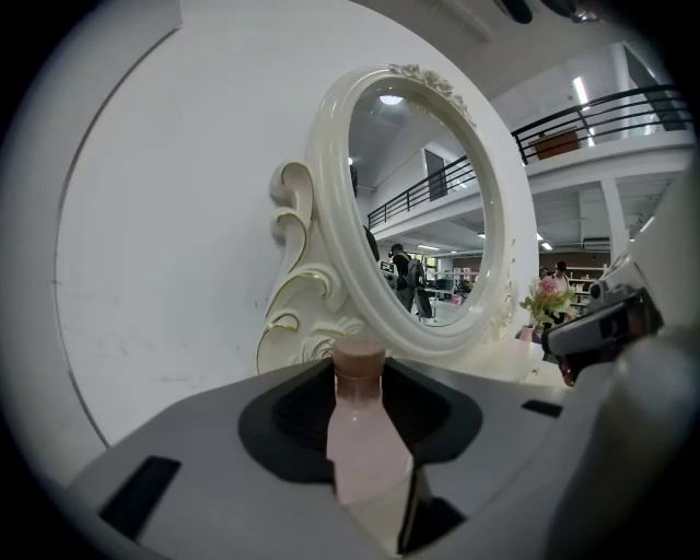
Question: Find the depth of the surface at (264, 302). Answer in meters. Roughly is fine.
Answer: approximately 0.18 m

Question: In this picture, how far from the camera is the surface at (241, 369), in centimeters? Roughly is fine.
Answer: approximately 17 cm

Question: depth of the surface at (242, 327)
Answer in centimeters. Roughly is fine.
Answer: approximately 17 cm

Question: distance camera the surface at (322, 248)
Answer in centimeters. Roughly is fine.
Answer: approximately 19 cm

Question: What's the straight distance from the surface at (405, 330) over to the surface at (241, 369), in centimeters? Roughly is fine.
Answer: approximately 23 cm

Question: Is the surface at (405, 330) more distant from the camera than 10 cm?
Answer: yes

